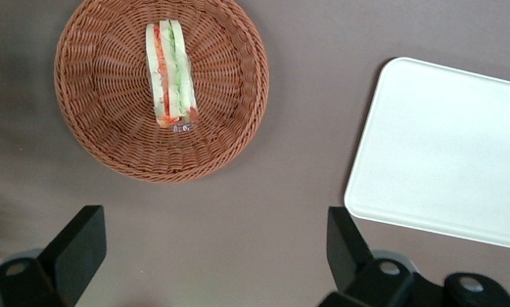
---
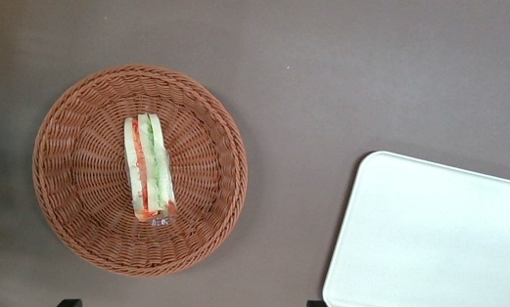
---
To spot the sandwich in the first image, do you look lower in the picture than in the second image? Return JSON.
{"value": "no"}

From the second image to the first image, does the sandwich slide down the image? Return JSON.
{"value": "no"}

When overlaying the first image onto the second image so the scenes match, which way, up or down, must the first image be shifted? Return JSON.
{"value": "down"}

